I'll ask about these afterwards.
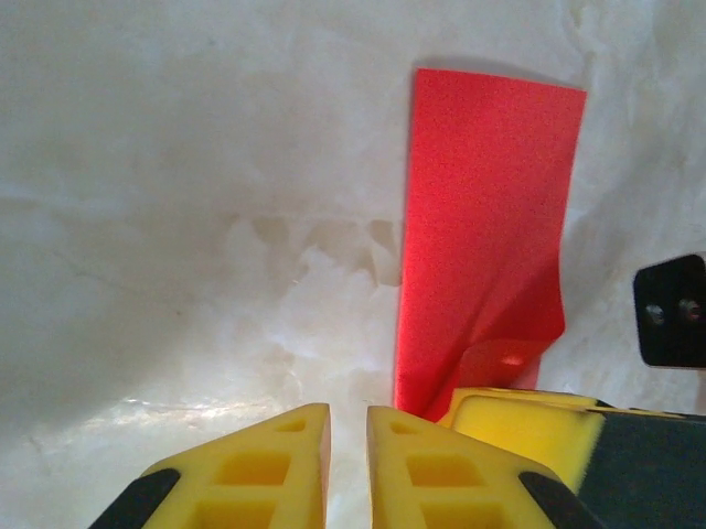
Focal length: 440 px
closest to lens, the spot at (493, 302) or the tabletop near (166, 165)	The tabletop near (166, 165).
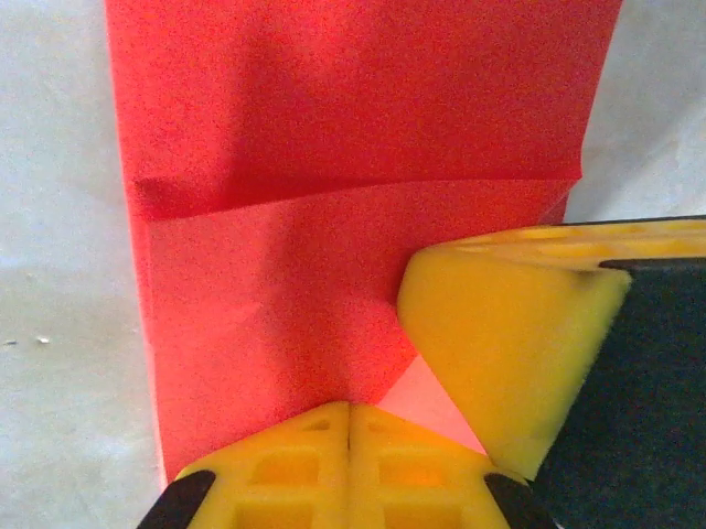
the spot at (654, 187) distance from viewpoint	12 centimeters.
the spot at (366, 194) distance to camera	8 centimeters.
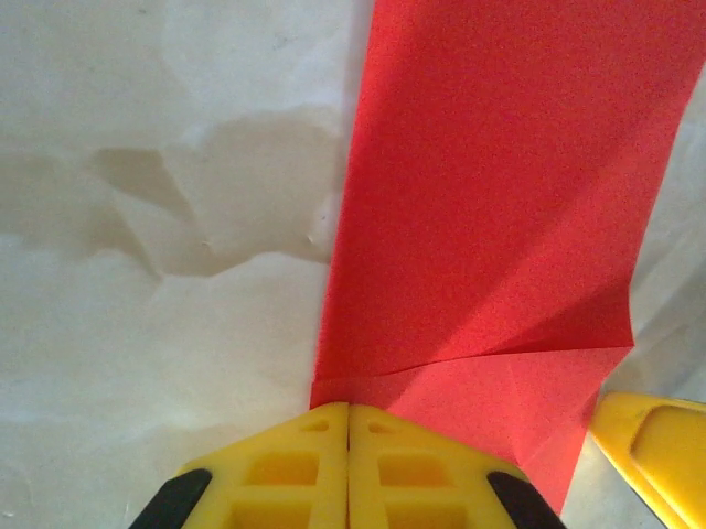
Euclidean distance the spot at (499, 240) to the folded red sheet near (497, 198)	1 centimeter.
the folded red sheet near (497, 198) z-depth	10 centimeters.
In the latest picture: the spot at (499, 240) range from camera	10 centimeters.
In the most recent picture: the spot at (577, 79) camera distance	10 centimeters.
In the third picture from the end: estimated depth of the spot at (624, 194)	22 centimeters.
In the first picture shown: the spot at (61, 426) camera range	9 centimeters.
